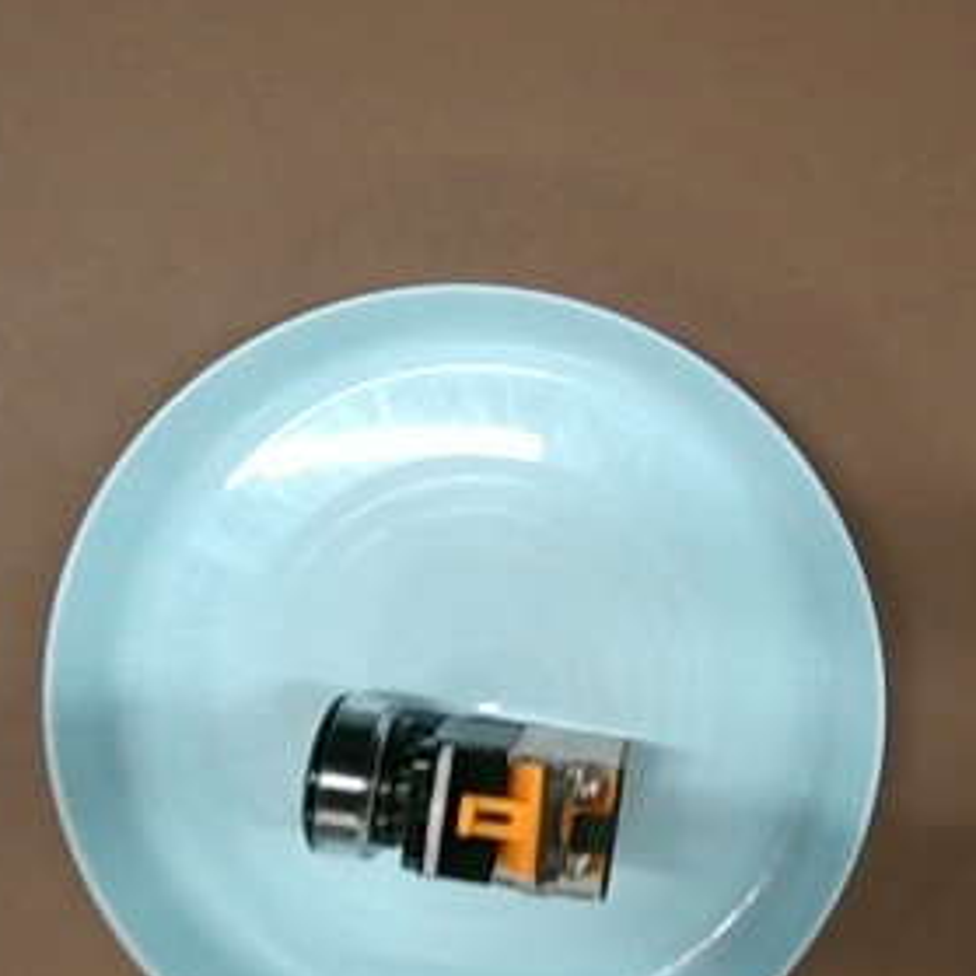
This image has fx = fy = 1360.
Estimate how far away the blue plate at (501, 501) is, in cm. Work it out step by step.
Real span: about 18.6 cm
Edges: (47, 703), (883, 703)
Span in the image = 883 - 47 = 836 px
Depth = focal length * real span / span in the image = 1360 * 18.6 / 836 = 30.3 cm
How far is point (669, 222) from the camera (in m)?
0.31
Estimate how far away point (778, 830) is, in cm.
31.0
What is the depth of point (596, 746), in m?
0.30
